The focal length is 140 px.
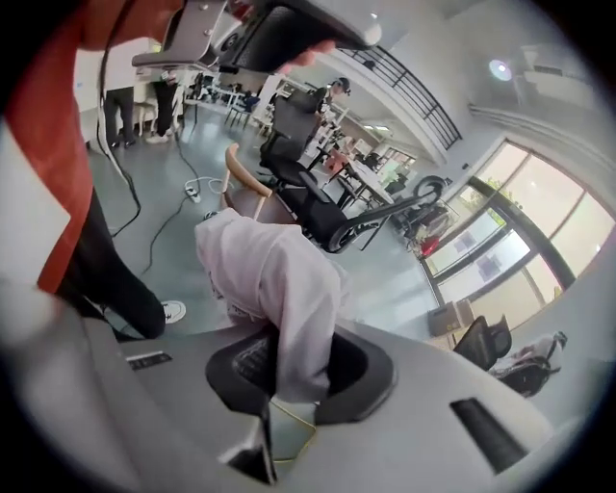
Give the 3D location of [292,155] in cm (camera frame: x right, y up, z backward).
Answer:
(-18.4, 98.4, -145.3)

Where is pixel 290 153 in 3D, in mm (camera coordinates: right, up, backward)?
(-202, 991, -1425)

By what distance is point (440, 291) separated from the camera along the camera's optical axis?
8.548 ft

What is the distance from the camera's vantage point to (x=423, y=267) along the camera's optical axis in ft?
10.67

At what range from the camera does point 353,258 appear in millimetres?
1857

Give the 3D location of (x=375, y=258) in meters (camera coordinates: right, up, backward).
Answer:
(1.067, -0.226, -2.179)

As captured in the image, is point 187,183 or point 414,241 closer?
point 187,183

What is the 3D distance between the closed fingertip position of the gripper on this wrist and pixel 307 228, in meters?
0.89

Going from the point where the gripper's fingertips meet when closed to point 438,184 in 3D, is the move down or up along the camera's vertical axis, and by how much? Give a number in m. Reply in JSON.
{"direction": "up", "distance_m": 0.350}

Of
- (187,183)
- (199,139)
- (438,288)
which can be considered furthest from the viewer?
(438,288)

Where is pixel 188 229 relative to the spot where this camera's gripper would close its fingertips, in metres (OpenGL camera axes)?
(-0.927, 0.167, -0.825)

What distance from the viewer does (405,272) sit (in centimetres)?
247.9

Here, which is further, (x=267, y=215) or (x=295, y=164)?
(x=295, y=164)

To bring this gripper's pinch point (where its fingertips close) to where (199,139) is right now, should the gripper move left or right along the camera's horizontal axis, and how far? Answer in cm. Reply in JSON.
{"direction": "left", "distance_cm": 180.4}

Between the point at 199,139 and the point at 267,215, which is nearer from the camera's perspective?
the point at 267,215

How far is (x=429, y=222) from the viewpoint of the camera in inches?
116.15

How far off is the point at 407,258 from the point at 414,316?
159.9 centimetres

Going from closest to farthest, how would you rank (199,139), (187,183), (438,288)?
(187,183), (199,139), (438,288)

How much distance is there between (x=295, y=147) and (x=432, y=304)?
3.71 m

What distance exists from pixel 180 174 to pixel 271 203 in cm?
128.9

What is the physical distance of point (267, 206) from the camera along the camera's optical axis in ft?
2.77

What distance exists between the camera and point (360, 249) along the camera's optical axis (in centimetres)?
207.7

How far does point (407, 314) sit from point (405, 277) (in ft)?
2.74

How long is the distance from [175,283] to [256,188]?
0.83 meters

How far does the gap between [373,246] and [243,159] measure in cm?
257.4

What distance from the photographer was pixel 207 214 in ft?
3.57

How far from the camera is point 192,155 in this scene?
1446 millimetres
